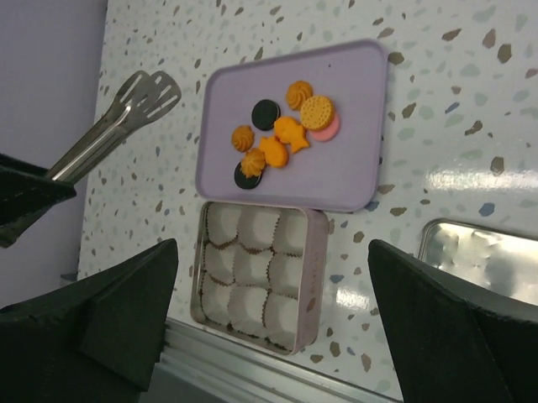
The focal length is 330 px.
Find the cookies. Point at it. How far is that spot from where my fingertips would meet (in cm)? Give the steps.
Where the fingertips would meet: pixel (272, 246), depth ≈ 14.9 cm
Cookies: pixel (282, 139), depth ≈ 46.6 cm
Forward = object depth − fingertip depth = 46.6 − 14.9 = 31.7 cm
Right of the fingertips ≈ 1.0 cm
Down from the fingertips ≈ -11.2 cm
Distance = √(forward² + right² + down²) = √(31.7² + 1.0² + (-11.2)²) = 33.6 cm
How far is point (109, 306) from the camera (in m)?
0.087
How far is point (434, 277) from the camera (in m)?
0.096
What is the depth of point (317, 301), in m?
0.422
